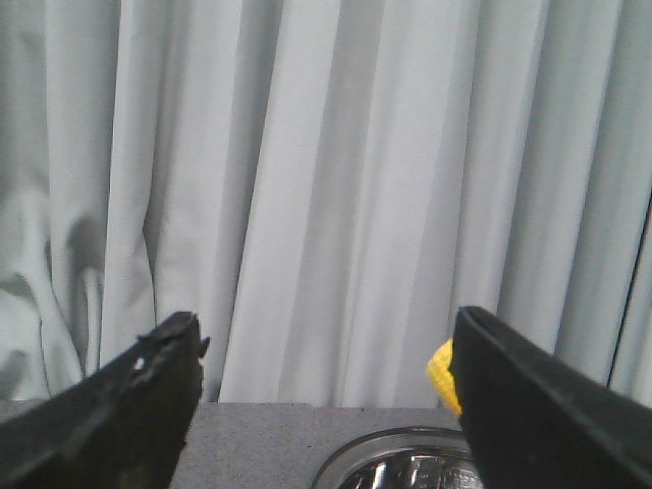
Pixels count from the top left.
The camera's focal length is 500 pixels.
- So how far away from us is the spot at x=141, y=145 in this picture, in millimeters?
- About 619 mm.
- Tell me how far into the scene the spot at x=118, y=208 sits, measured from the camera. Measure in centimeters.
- Estimated at 62.1 cm.
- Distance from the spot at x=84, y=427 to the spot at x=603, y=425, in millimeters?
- Somewhere around 69 mm.
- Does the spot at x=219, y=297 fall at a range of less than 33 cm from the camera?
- no
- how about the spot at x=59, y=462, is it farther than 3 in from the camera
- no
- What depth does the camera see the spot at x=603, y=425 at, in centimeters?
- That's 6.7 cm.
